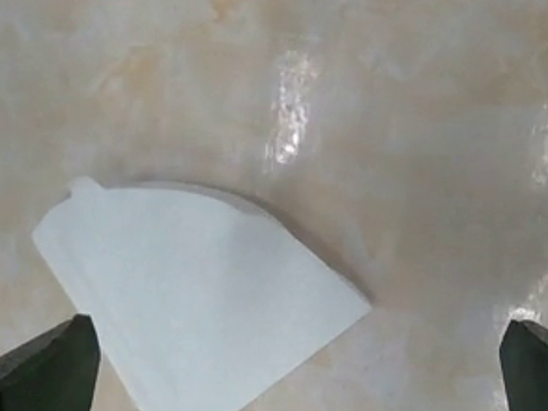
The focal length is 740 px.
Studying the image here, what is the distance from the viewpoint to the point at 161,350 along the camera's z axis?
30.4cm

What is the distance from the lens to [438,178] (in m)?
0.236

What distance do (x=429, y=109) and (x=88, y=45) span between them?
0.492 ft

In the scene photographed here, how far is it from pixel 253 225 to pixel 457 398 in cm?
9.6

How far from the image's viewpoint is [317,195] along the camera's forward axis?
259 millimetres

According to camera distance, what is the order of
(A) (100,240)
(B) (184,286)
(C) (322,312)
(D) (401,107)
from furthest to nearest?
(A) (100,240), (B) (184,286), (C) (322,312), (D) (401,107)

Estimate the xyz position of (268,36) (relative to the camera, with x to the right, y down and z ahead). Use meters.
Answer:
(-0.002, -0.060, 0.264)

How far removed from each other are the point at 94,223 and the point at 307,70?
0.120m

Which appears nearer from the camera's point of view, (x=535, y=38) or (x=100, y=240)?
(x=535, y=38)

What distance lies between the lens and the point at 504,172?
224 mm

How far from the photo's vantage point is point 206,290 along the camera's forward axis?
11.36 inches

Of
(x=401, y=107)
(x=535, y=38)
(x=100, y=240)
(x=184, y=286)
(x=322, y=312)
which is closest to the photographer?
(x=535, y=38)

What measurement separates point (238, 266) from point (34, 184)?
11.2cm

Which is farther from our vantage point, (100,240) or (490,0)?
(100,240)

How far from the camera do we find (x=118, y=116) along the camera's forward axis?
304mm

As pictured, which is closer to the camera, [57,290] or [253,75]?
[253,75]

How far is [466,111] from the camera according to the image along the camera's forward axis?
0.229 meters

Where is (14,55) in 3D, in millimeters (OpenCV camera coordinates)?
(-114, -66, 332)

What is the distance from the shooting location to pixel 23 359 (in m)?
0.117

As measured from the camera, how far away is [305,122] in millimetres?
259

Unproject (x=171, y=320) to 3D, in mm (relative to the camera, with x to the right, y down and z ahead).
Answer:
(-41, 47, 299)

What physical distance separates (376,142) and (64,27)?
0.150m

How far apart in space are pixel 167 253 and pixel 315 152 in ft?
0.258
